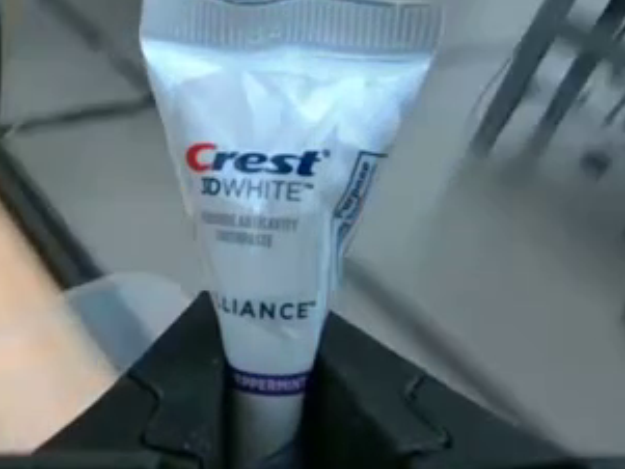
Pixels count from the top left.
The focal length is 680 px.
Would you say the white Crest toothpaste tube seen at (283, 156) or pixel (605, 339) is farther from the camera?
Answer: I think pixel (605, 339).
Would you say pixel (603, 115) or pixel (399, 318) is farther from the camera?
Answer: I think pixel (603, 115).
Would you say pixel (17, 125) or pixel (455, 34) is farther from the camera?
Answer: I think pixel (455, 34).
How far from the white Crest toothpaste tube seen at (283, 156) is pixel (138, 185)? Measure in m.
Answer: Roughly 1.76 metres in a straight line.
